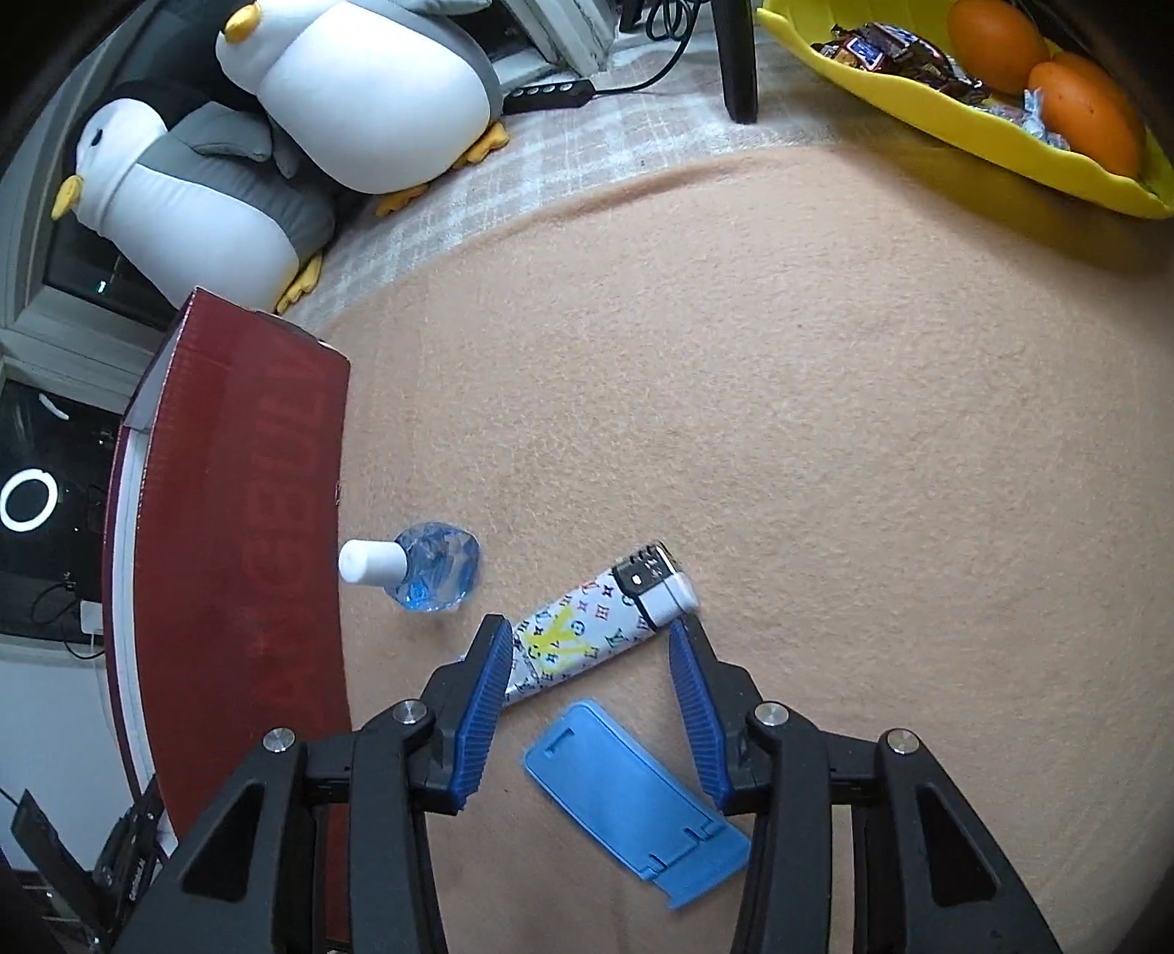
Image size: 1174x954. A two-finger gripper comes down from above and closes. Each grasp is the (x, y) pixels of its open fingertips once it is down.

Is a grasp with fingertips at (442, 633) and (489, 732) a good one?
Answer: No

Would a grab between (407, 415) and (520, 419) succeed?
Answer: No

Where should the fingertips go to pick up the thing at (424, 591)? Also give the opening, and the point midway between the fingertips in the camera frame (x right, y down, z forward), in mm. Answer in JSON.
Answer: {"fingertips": [[398, 496], [463, 622]], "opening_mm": 51, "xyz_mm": [-52, 15, 138]}

